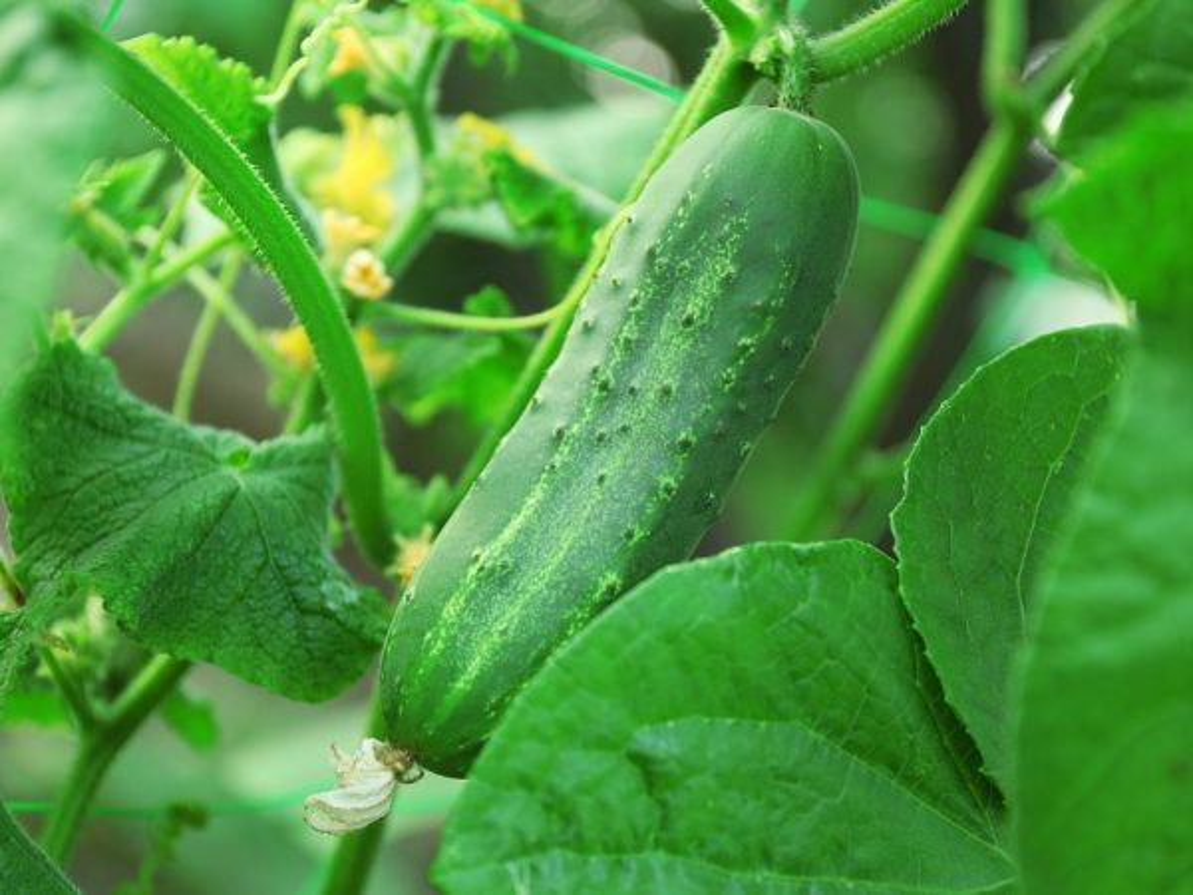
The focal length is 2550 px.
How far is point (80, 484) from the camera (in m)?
0.44
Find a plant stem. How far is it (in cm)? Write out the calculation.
Pixel: (281, 265)
Endpoints: (70, 14), (392, 551)
Apparent span = sqrt((392 - 70)^2 + (551 - 14)^2) = 626 px
Physical span ≈ 10.7 cm
Depth = focal length * physical span / apparent span = 2550 * 10.7 / 626 = 43.6 cm
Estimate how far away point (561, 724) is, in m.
0.36
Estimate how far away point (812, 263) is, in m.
0.42
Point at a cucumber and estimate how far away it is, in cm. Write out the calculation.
Pixel: (627, 422)
Endpoints: (412, 750), (824, 130)
Apparent span = sqrt((824 - 412)^2 + (750 - 130)^2) = 744 px
Physical span ≈ 12.2 cm
Depth = focal length * physical span / apparent span = 2550 * 12.2 / 744 = 41.8 cm
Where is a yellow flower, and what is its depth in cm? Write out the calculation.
Pixel: (360, 174)
Endpoints: (358, 108), (364, 223)
Apparent span = sqrt((364 - 358)^2 + (223 - 108)^2) = 115 px
Physical span ≈ 2.6 cm
Depth = focal length * physical span / apparent span = 2550 * 2.6 / 115 = 57.7 cm
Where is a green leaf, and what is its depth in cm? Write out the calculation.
Pixel: (997, 510)
Endpoints: (949, 701), (1052, 335)
Apparent span = sqrt((1052 - 949)^2 + (701 - 335)^2) = 380 px
Physical span ≈ 6.2 cm
Depth = focal length * physical span / apparent span = 2550 * 6.2 / 380 = 41.6 cm
